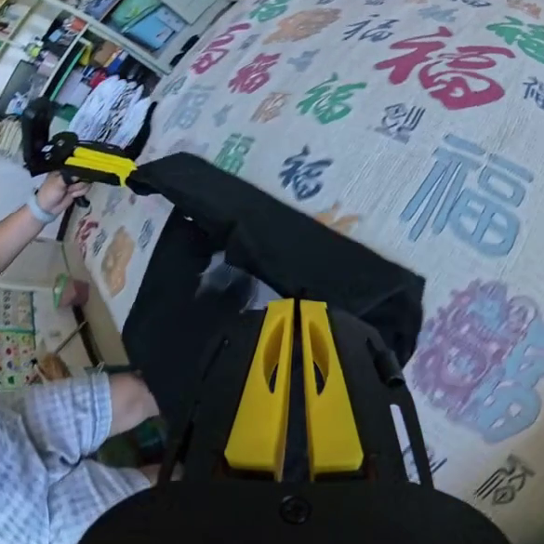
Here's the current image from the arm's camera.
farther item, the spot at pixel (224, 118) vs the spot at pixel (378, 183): the spot at pixel (224, 118)
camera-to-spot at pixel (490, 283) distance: 0.210 m
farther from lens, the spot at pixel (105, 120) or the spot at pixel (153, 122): the spot at pixel (153, 122)
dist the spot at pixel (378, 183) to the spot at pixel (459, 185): 0.096 m
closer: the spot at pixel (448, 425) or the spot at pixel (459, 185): the spot at pixel (448, 425)
